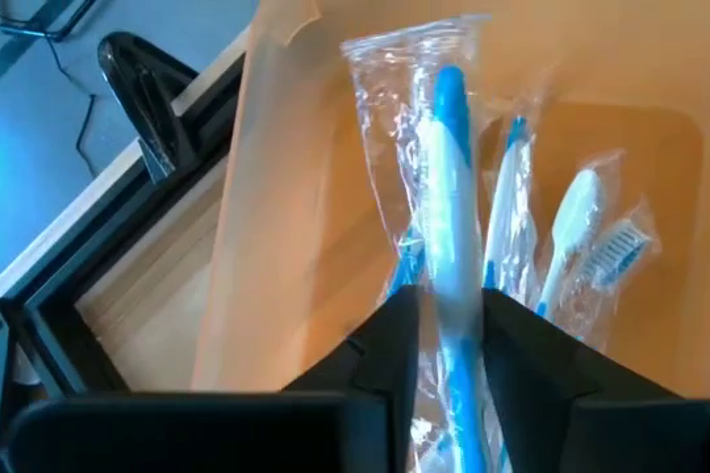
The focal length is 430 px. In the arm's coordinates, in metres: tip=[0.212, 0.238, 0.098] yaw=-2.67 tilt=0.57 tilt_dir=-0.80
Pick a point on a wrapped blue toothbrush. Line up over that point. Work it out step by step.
Wrapped blue toothbrush: pixel (450, 309)
Where the gripper would land: (449, 314)
Gap right in the picture ≈ 0.002 m
Gap up in the picture ≈ 0.001 m
Picture right, in the arm's axes = (cos(yaw), sin(yaw)) = (cos(-2.67), sin(-2.67)) = (-0.891, -0.454)
Picture up, in the arm's axes = (-sin(yaw), cos(yaw)) = (0.454, -0.891)
Move = gap right * picture right + gap up * picture up = 0.002 * (-0.891, -0.454) + 0.001 * (0.454, -0.891) = (-0.001, -0.002) m
New position = tip + move = (0.212, 0.238) + (-0.001, -0.002) = (0.211, 0.236) m
Length of the move = sqrt((-0.001)^2 + (-0.002)^2) = 0.002 m
Already lined up (within 0.02 m)? 0.002 < 0.02, so yes
